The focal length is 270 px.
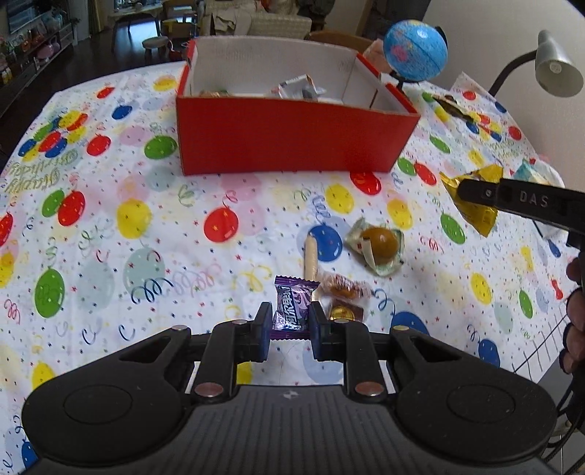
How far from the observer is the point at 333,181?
0.334 meters

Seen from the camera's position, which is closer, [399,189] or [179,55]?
[399,189]

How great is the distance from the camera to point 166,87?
39.8cm

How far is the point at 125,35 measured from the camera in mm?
2332

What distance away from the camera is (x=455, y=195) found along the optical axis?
0.636 feet

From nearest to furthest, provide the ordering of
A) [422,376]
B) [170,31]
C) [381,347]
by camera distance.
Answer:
[422,376] < [381,347] < [170,31]

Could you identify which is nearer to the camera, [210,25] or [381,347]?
[381,347]

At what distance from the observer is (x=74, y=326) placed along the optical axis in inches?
7.24

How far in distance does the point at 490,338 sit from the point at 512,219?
10.97 inches

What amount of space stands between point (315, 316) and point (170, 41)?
3028mm

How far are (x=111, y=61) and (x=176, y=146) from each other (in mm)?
2881

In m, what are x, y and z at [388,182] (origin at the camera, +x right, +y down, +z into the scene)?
(0.137, -0.085, 0.357)

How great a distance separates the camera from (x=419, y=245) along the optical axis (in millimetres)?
309

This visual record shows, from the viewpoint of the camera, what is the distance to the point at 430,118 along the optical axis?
516mm

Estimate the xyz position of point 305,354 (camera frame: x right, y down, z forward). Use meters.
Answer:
(0.014, 0.094, 0.218)

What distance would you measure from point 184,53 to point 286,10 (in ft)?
3.053

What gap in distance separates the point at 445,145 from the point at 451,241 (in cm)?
26.4

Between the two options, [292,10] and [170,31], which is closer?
[292,10]

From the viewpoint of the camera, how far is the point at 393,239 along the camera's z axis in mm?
266

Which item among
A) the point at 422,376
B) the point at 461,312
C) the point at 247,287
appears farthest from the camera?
the point at 461,312

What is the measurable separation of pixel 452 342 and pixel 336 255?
16.4cm

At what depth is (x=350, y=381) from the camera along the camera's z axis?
0.210ft

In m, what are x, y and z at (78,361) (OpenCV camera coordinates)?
(-0.185, 0.104, 0.169)
